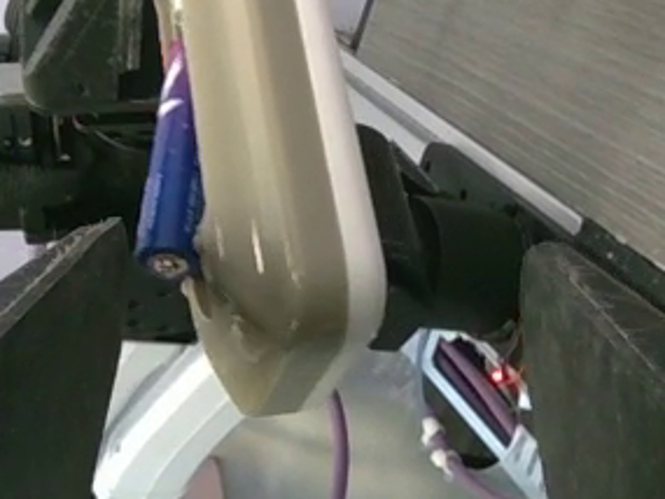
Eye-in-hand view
the spot at [304, 332] range from camera ... 133 millimetres
the spot at [421, 313] depth estimate ... 437 millimetres
the spot at [192, 150] distance from viewpoint ... 160 millimetres
foreground pick, the spot at [71, 152] vs the spot at [197, 413] ... the spot at [71, 152]
the spot at [246, 26] distance from viewpoint ... 145 millimetres
camera depth of the spot at [416, 490] ... 567 millimetres
